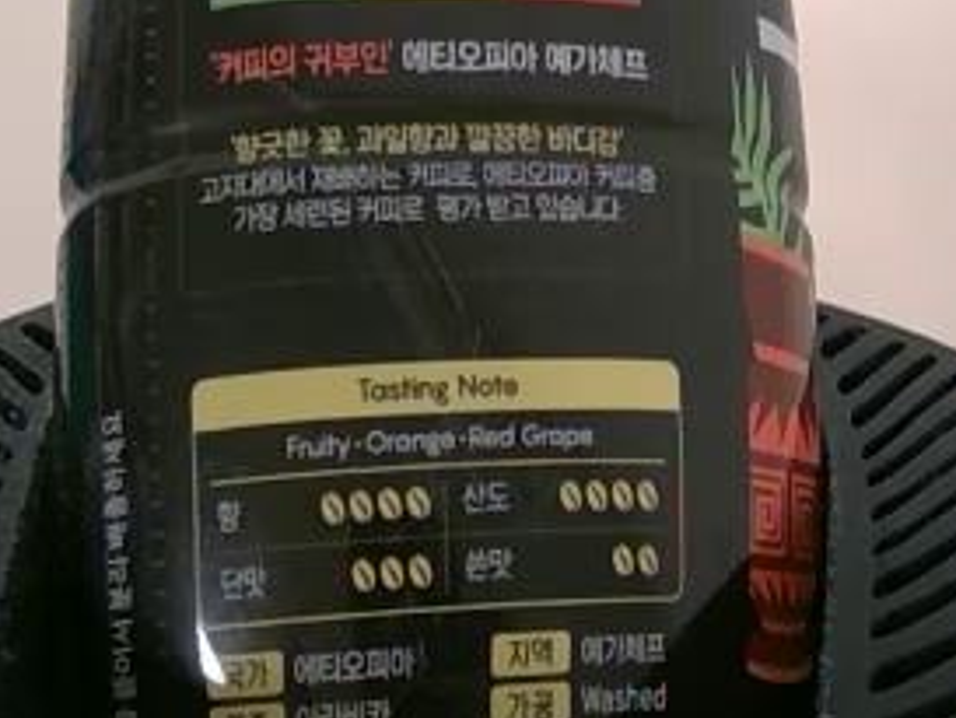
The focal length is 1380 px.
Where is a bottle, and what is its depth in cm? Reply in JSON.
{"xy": [442, 443], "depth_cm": 8.6}
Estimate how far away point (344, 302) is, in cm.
8.7
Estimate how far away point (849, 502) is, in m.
0.094
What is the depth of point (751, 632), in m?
0.091
